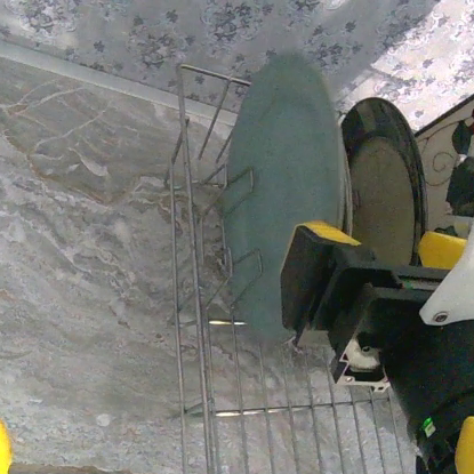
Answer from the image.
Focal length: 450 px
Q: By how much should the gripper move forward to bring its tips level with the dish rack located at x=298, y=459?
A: About 9.4 in along the axis.
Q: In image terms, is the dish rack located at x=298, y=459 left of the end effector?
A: No.
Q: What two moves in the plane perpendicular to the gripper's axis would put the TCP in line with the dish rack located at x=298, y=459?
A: The gripper should go 2.5 in right and 10.6 in down.
